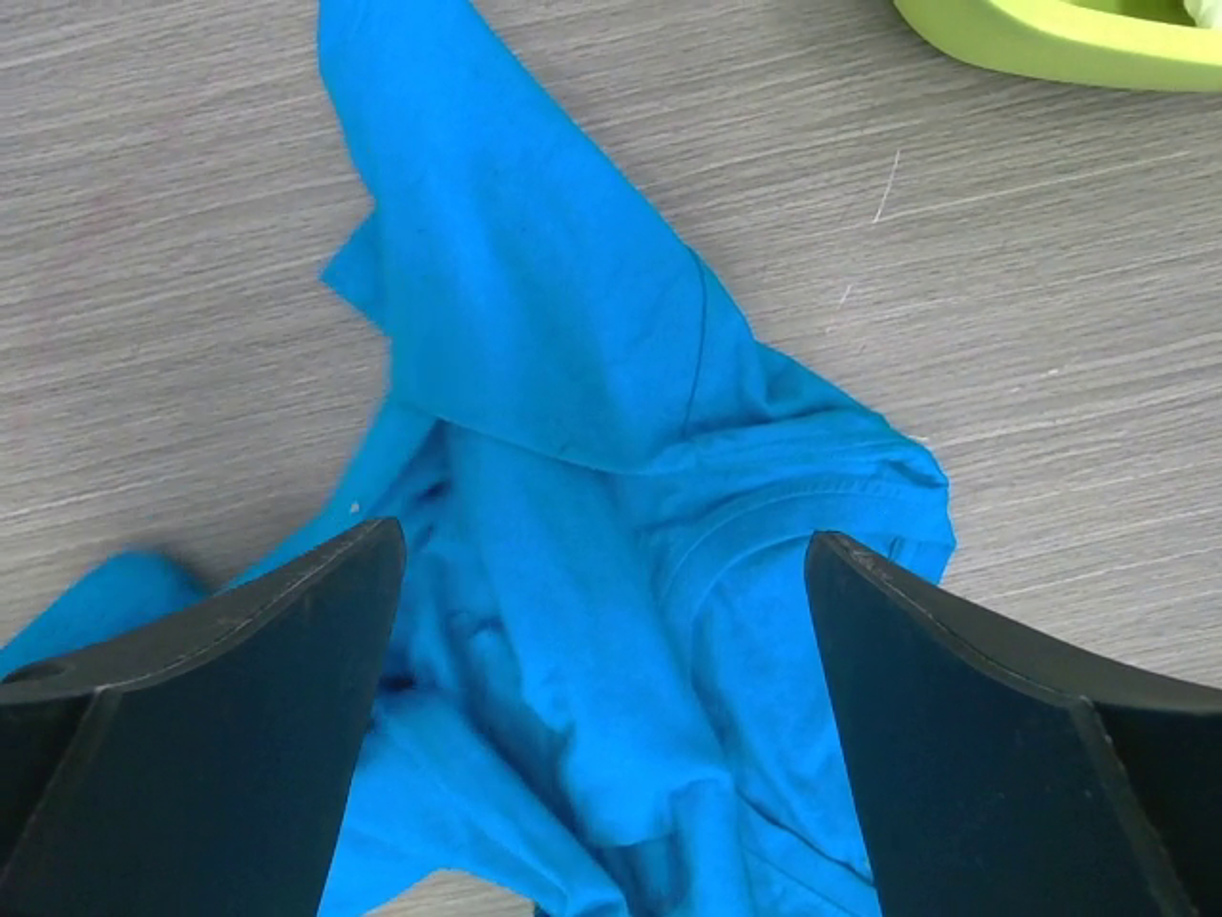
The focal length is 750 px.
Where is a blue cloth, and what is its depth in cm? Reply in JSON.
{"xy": [608, 476], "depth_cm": 27.2}
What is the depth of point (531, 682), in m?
0.260
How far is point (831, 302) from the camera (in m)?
0.283
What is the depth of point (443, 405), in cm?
25.3
